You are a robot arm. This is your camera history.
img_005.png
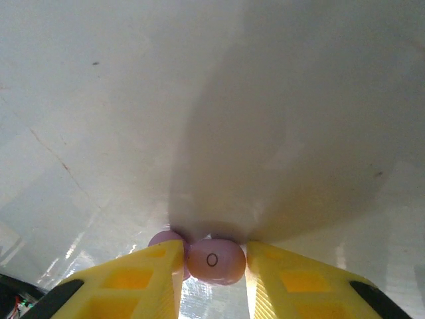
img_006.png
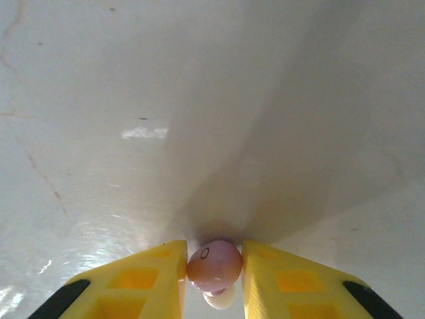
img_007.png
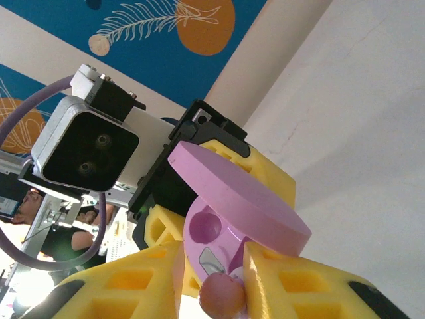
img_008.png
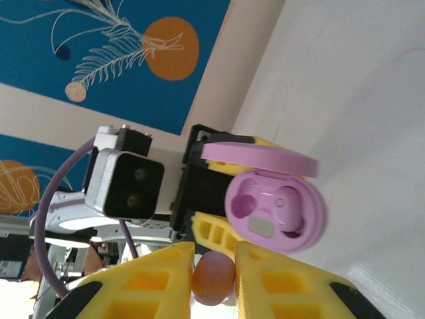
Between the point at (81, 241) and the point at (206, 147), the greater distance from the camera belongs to the point at (81, 241).
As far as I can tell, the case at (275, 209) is one hundred twenty-eight millimetres from the camera.
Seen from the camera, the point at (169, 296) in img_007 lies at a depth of sixty-five millimetres.
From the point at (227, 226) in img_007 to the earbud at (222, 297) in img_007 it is thirty-two millimetres.
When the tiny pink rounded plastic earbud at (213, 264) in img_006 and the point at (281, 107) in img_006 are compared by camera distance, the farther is the tiny pink rounded plastic earbud at (213, 264) in img_006.
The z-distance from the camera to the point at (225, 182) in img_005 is seventy-four millimetres.
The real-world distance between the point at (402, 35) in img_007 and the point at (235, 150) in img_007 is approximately five hundred three millimetres.
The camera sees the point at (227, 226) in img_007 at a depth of one hundred seven millimetres.
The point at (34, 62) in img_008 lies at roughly six hundred ten millimetres from the camera.
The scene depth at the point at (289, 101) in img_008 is six hundred five millimetres.
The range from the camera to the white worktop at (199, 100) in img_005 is fifty-nine millimetres.
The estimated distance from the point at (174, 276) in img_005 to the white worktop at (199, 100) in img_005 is fifty millimetres.
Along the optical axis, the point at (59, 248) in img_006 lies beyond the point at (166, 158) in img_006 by forty-eight millimetres.
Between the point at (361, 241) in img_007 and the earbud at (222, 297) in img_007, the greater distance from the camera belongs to the point at (361, 241) in img_007.
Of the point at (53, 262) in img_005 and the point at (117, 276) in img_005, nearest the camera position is the point at (117, 276) in img_005.
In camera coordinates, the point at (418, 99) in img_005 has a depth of forty-three millimetres.
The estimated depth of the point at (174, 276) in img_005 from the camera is seventy-five millimetres.
